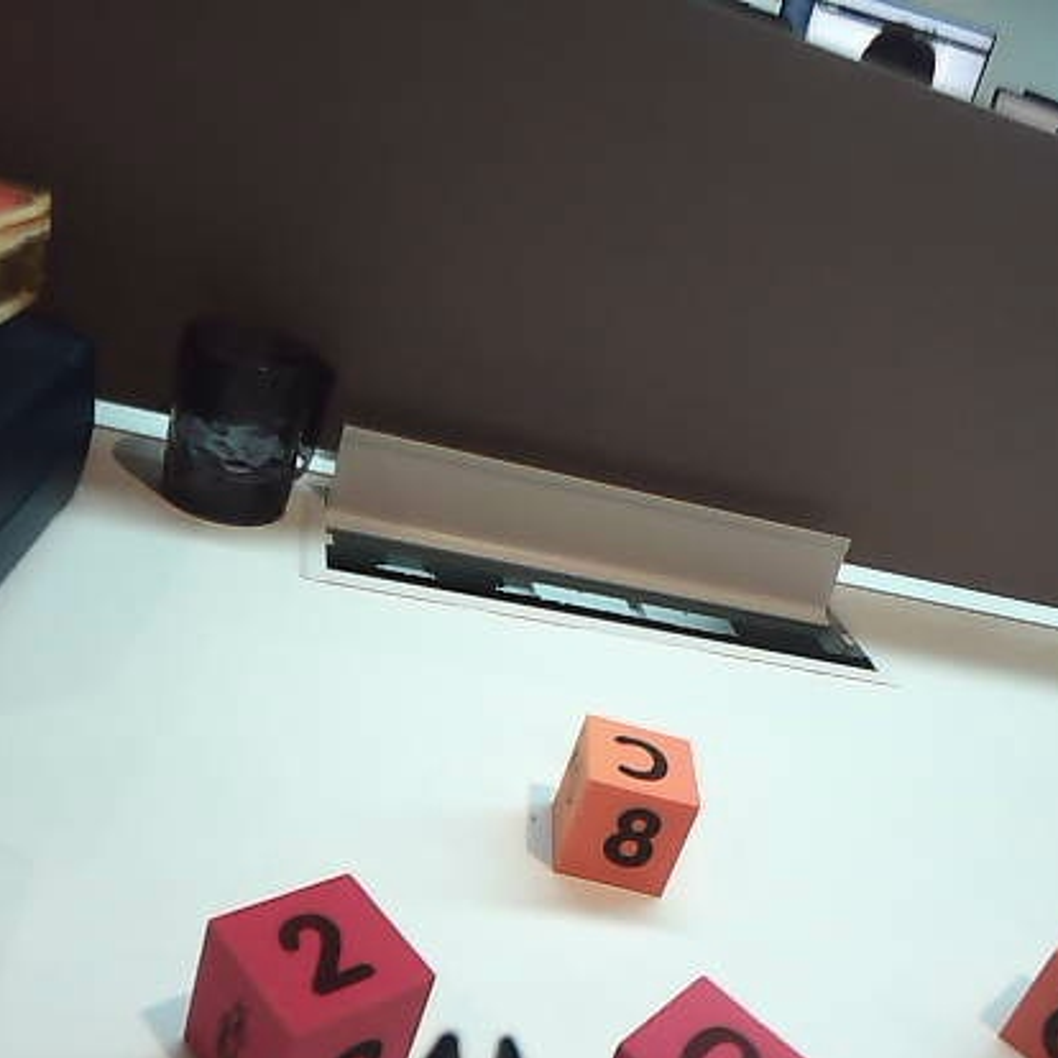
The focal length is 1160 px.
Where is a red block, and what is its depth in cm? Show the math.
Location: (313, 985)
Edge pixels: (197, 1057), (412, 949)
Size in the image = sqrt((412 - 197)^2 + (1057 - 949)^2) = 241 px
Real size ≈ 7.4 cm
Distance from the camera = focal length * real size / size in the image = 1160 * 7.4 / 241 = 35.6 cm
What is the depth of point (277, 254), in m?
0.702
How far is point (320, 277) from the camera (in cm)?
71.4
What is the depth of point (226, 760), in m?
0.498
